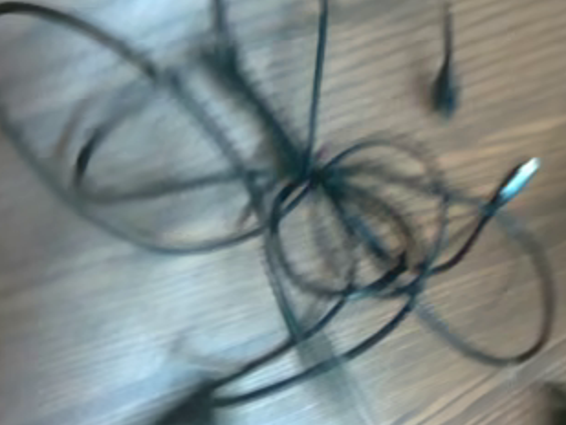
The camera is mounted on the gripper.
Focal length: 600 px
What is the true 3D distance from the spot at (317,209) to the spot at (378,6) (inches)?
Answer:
Straight line: 4.7in.
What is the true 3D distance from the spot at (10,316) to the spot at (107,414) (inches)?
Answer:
Straight line: 2.8in.
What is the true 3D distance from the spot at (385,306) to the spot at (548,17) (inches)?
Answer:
Straight line: 8.5in.
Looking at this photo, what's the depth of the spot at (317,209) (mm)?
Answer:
About 340mm from the camera.
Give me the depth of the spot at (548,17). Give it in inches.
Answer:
Somewhere near 14.2in.
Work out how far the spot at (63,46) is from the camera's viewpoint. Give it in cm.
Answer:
Maybe 28.7cm.
